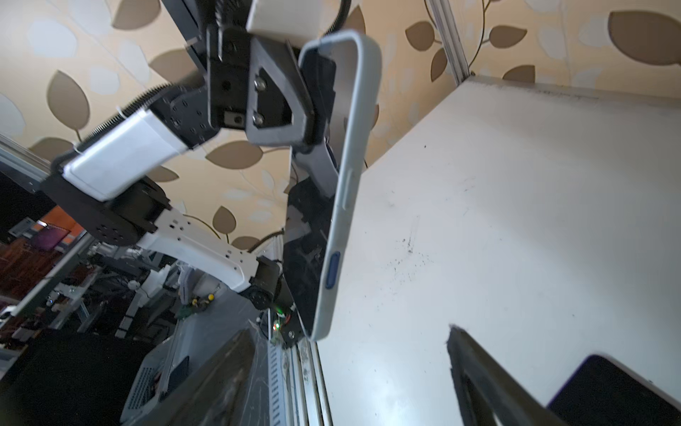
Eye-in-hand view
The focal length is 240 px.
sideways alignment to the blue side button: 9 millimetres to the left
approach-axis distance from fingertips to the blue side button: 47 millimetres
